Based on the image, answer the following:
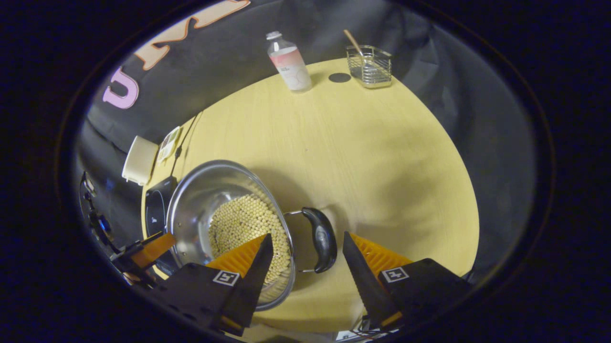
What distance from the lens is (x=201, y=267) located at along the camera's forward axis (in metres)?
0.064

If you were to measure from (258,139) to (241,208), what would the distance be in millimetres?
164

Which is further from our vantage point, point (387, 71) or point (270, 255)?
point (387, 71)

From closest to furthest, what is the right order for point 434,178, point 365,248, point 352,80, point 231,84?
point 365,248
point 434,178
point 352,80
point 231,84

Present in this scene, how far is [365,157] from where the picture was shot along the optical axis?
0.229 metres

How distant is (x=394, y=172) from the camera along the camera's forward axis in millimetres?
207

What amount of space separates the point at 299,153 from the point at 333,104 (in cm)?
14.5

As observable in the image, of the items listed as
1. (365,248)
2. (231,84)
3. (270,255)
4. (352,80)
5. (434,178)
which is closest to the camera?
(365,248)

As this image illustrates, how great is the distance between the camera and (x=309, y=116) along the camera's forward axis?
0.289 metres

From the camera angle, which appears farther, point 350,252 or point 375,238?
point 375,238

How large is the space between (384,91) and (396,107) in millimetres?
63

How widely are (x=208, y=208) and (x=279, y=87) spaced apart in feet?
1.294

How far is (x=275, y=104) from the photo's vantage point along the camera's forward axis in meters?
0.336

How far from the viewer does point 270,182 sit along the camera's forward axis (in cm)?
26.1

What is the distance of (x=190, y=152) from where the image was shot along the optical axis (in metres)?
0.384

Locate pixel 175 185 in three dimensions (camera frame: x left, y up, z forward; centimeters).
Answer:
(34.2, -3.0, 29.5)

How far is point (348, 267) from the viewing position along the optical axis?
0.178 m

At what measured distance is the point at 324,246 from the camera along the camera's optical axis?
139 millimetres

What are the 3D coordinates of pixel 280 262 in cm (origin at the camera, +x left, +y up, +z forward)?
(4.0, -15.7, 20.5)

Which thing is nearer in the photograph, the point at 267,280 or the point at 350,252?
the point at 350,252

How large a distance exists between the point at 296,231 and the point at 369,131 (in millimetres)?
225

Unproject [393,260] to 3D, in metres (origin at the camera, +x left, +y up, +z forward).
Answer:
(-0.065, -0.071, 0.083)

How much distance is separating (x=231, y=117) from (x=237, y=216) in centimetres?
31.3
